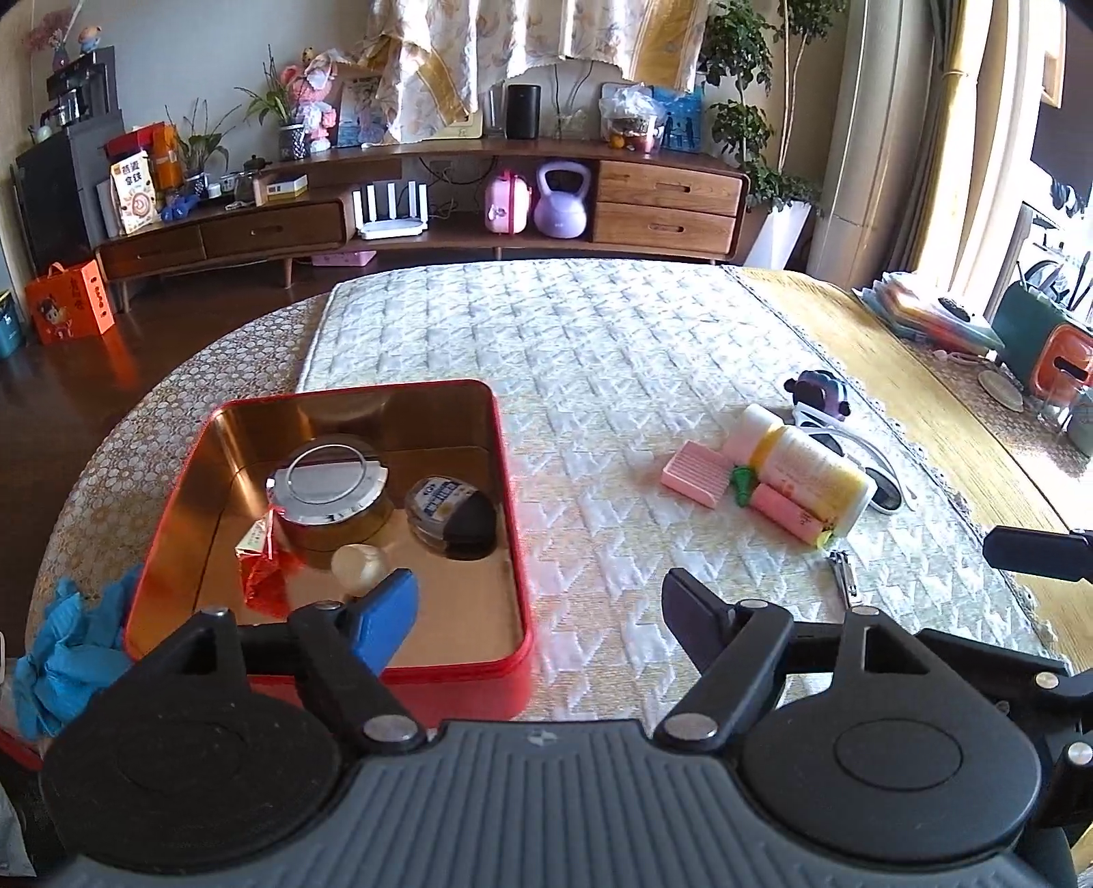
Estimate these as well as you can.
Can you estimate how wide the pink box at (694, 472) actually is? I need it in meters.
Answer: That'd be about 0.04 meters.
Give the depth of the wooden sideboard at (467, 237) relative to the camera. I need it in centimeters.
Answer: That's 160 centimeters.
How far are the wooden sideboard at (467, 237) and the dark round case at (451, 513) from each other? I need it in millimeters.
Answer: Just about 1543 millimeters.
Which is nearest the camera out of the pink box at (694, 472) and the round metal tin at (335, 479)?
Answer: Looks like the round metal tin.
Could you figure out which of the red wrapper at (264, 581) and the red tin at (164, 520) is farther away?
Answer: The red wrapper lies farther out.
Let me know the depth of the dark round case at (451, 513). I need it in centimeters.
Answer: The dark round case at (451, 513) sits about 27 centimeters away.
